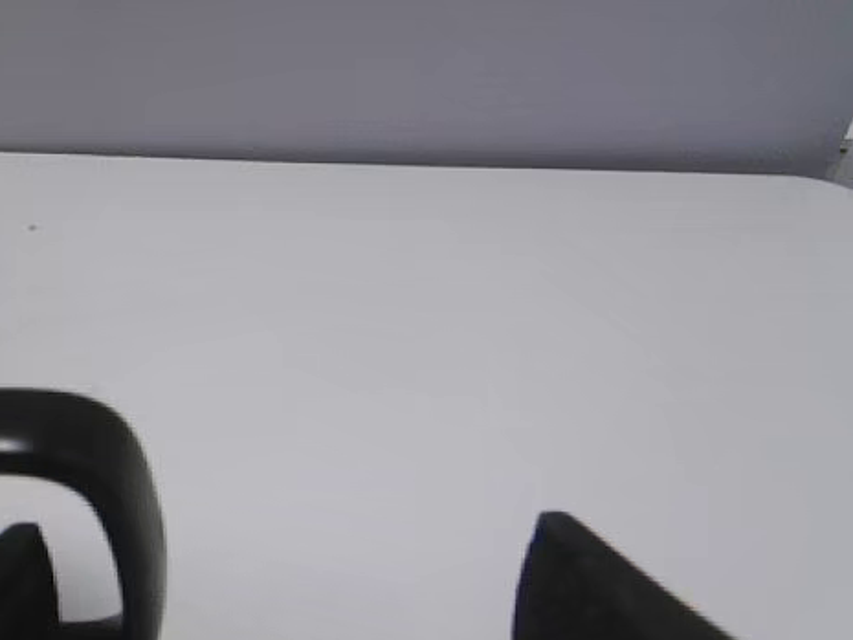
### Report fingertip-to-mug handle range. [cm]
3.7

